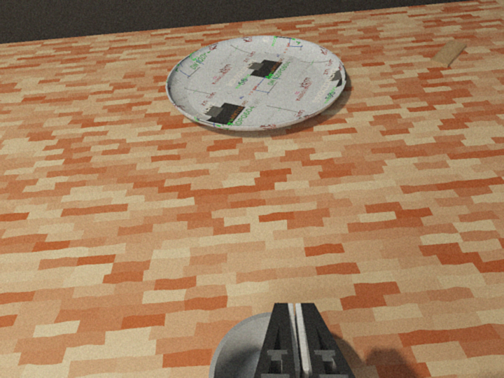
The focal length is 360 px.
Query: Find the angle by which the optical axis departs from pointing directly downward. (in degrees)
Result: 44
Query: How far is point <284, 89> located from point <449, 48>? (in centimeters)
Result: 22.1
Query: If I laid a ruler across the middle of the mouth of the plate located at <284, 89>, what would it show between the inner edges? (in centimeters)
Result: 19.8
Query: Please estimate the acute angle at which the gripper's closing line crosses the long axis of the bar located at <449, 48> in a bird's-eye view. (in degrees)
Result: 51
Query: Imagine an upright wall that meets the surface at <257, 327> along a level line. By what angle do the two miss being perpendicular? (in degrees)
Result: 87
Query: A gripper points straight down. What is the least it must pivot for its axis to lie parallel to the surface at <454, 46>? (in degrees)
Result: 90
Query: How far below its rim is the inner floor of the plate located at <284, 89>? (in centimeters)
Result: 1.4
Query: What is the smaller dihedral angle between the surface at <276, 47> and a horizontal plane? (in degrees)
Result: 22
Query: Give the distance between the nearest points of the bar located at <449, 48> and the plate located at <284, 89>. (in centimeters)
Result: 11.1
